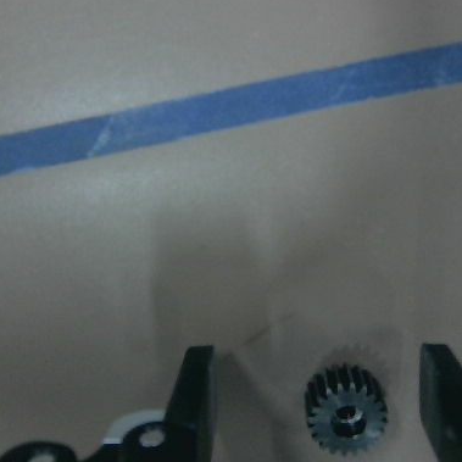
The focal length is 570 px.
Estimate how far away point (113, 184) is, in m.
0.15
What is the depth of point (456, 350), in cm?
15.9
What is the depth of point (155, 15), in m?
0.14
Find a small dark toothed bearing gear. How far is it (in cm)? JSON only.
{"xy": [346, 412], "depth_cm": 15.7}
